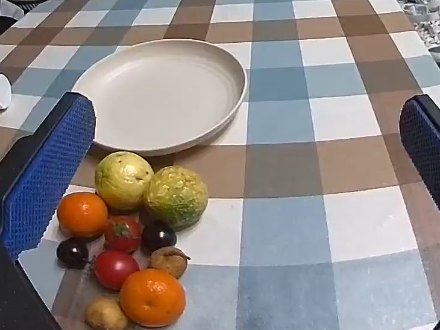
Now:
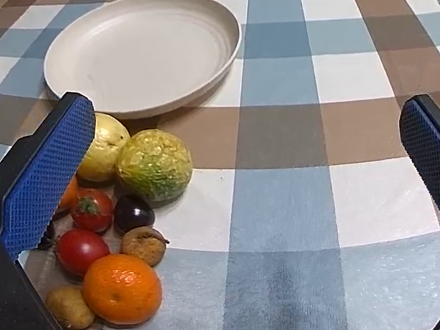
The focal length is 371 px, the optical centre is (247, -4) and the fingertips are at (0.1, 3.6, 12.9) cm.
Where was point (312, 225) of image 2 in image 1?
[310, 244]
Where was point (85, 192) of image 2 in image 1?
[118, 219]
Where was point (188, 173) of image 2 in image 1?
[205, 202]
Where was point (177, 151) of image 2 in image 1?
[196, 184]
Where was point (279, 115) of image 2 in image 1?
[281, 152]
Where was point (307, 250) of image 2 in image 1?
[305, 264]
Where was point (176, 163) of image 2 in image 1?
[195, 194]
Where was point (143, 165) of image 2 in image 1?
[168, 196]
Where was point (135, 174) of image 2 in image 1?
[162, 203]
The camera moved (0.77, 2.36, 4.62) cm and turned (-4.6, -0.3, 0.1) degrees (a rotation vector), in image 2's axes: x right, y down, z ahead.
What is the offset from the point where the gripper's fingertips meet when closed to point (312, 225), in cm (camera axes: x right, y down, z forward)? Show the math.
Match in image 1: (310, 244)
Lens distortion: too large to triangulate
Depth ≈ 20.2 cm
Right of the camera ≈ 4.2 cm
Down from the camera ≈ 14.7 cm
From the fingertips = (right, down, depth) - fingertips = (4.2, 14.7, 20.2) - (0.1, 3.6, 12.9) = (4.1, 11.1, 7.3) cm
Between the fingers? no
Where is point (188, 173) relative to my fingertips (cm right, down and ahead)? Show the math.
Match in image 1: (205, 202)
Lens distortion: large, but it mostly cancels out here
Corrected for the turn = (205, 202) rotated by (4.6, 0.3, -0.1) degrees = (209, 165)
Disparity in x = 209 - 188 = 21 px
Pixels from centre = 209 - 247 = -38 px
Depth = (focal length · move right - pixels from centre · move ahead) / disparity = (371 · 0.77 - (-38) · 4.62) / 21 = (285.67 - (-175.56)) / 21 = 461.23 / 21 = 22.0 cm
Right of the camera ≈ -3.8 cm
Down from the camera ≈ 11.5 cm
From the fingertips = (right, down, depth) - fingertips = (-3.8, 11.5, 22.0) - (0.1, 3.6, 12.9) = (-3.9, 7.9, 9.1) cm
Between the fingers? no
